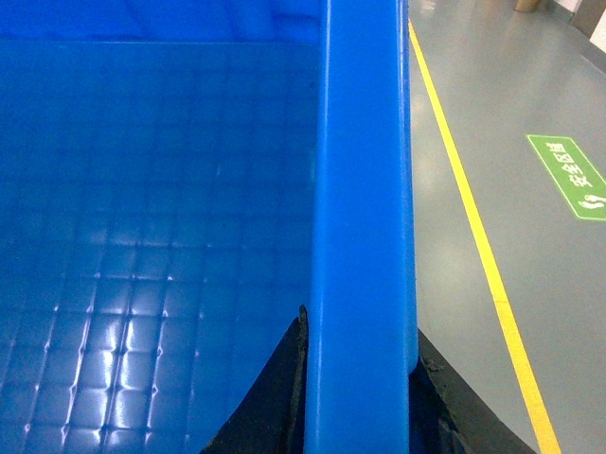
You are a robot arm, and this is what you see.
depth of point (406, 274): 66 millimeters
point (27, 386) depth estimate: 217 millimeters
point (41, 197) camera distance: 241 millimeters
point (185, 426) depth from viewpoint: 210 millimeters
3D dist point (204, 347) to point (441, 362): 166 millimeters
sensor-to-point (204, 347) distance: 213 millimeters
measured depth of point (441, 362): 76 millimeters
